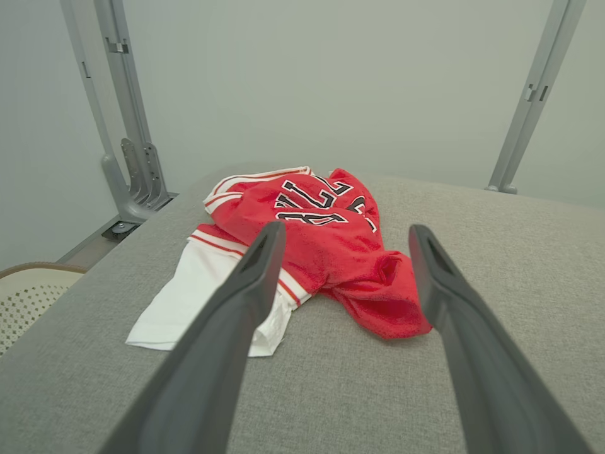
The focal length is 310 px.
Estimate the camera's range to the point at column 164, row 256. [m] about 0.338 metres
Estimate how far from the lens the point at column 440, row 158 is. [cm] about 74.4 centimetres
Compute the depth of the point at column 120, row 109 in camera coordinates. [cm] about 83.0 centimetres
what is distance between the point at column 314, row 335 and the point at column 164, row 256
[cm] about 18.5 centimetres
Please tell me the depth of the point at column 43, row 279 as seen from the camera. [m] about 0.636 metres
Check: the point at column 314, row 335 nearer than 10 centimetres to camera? nope
